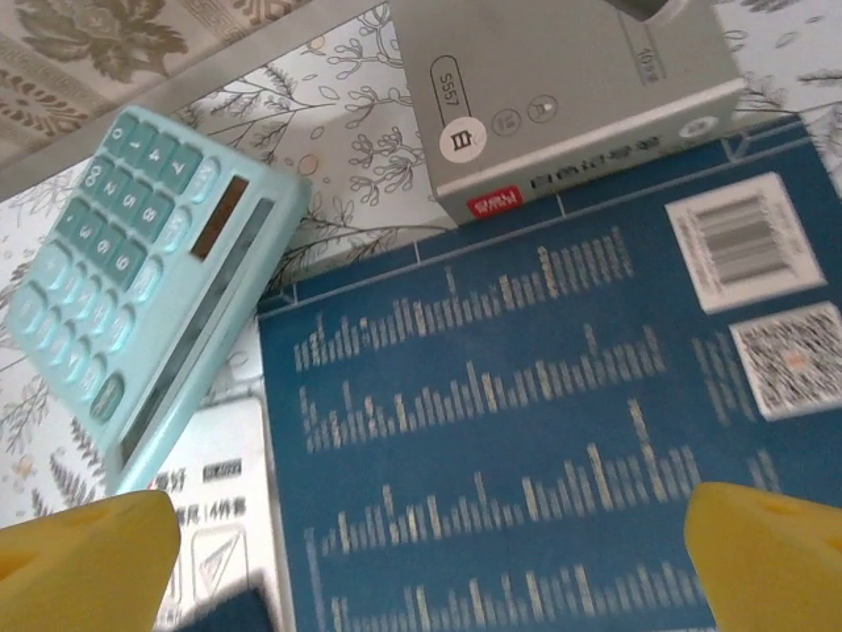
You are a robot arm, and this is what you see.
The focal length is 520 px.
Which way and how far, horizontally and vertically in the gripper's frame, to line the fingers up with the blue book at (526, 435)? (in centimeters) It's 2.9 cm right and 2.5 cm down.
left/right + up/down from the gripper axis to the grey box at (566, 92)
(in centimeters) The gripper should go 3.9 cm right and 6.8 cm up.
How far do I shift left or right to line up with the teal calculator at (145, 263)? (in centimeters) 10.6 cm left or so.
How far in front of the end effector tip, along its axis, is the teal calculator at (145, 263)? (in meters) Around 0.114 m forward.
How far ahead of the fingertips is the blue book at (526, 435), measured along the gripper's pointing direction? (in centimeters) Still 5.3 cm.
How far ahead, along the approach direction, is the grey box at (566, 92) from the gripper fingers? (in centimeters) The grey box at (566, 92) is 8.7 cm ahead.
